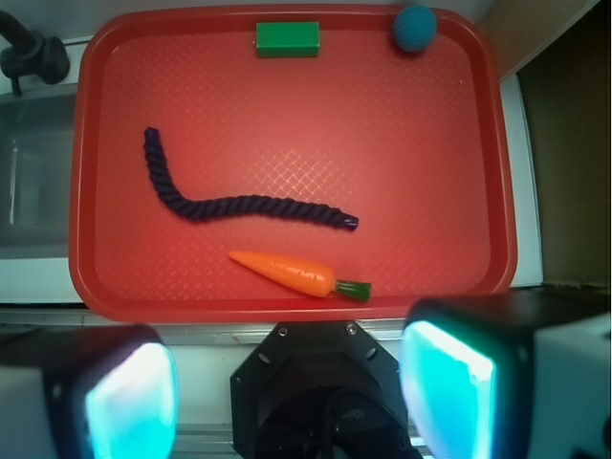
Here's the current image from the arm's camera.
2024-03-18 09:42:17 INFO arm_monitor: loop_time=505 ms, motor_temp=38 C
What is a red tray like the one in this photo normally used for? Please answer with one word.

Carrying

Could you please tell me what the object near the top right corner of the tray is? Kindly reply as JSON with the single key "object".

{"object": "blue ball"}

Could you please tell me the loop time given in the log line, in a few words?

It is 505 ms.

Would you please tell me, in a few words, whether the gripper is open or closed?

The gripper is open.

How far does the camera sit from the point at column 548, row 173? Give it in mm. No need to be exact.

293

